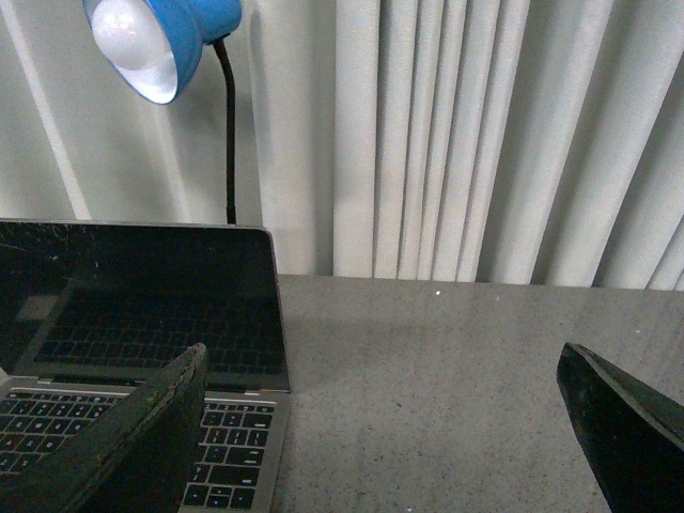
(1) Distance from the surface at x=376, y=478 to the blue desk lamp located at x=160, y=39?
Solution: 0.417 meters.
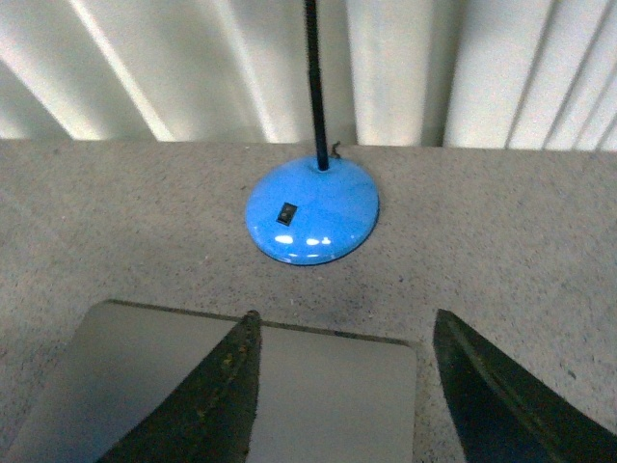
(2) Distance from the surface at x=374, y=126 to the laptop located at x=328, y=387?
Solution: 0.281 meters.
